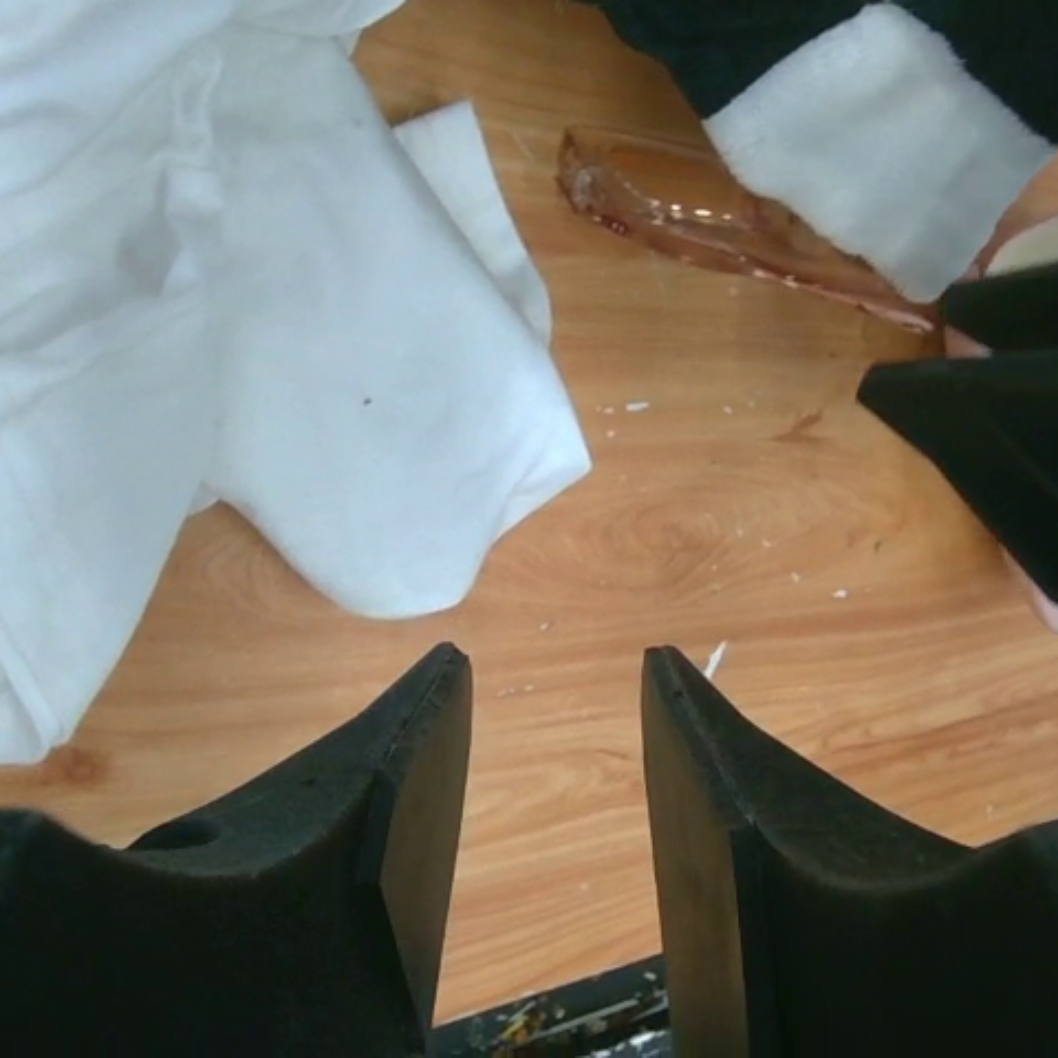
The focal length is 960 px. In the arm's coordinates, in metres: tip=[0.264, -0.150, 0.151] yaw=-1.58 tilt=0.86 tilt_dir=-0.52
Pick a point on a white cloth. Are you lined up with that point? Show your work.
White cloth: at (47, 331)
Where the gripper would land, going straight down: (336, 547)
Error right in the image ≈ -0.065 m
Error up in the image ≈ 0.051 m
Image right, in the arm's axes = (cos(yaw), sin(yaw)) = (cos(-1.58), sin(-1.58)) = (-0.009, -1.000)
Image up, in the arm's axes = (-sin(yaw), cos(yaw)) = (1.000, -0.009)
Move = error right * image right + error up * image up = -0.065 * (-0.009, -1.000) + 0.051 * (1.000, -0.009) = (0.052, 0.065) m
New position = tip + move = (0.264, -0.150) + (0.052, 0.065) = (0.316, -0.085) m
Distance to move = sqrt(0.052^2 + 0.065^2) = 0.083 m
Lined up (within 0.02 m)? 0.083 >= 0.02, so no
